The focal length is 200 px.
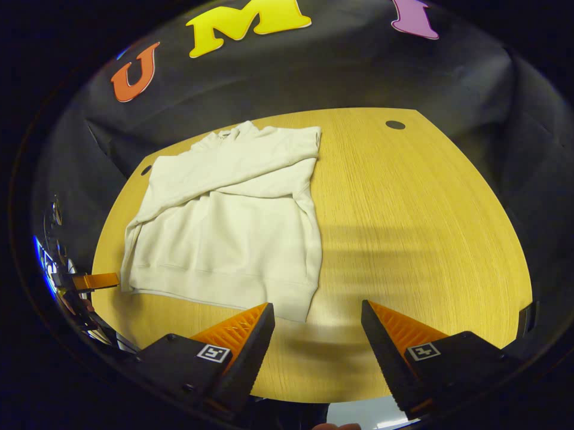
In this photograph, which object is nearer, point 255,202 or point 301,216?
point 301,216

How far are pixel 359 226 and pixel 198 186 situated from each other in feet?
1.04

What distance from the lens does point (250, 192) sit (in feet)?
1.08

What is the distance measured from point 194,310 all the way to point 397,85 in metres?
0.79

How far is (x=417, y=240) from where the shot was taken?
0.22m

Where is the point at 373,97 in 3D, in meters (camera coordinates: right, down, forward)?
(0.251, -0.429, 0.454)

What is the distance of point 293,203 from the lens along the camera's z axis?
29.5 centimetres

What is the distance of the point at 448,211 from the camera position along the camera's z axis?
228 mm

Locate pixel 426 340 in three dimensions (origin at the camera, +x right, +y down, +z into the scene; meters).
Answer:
(0.072, 0.080, 0.062)

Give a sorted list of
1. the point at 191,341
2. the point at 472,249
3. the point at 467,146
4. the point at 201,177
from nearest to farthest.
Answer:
the point at 191,341, the point at 472,249, the point at 201,177, the point at 467,146

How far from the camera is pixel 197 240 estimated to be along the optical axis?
11.43 inches

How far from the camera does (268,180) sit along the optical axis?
335mm

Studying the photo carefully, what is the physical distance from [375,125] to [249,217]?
1.341ft

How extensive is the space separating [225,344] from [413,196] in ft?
1.07

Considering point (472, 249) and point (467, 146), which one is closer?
point (472, 249)

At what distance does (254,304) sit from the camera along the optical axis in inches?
8.58

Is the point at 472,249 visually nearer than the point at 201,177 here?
Yes

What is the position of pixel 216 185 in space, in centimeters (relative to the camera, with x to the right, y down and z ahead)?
(-13.7, -6.4, 34.7)

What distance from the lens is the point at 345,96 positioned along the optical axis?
471mm

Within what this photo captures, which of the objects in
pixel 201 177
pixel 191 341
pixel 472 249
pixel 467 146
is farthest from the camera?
pixel 467 146

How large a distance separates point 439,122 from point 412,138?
298 millimetres

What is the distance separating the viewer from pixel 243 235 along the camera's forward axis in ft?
0.93

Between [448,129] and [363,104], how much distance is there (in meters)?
0.34
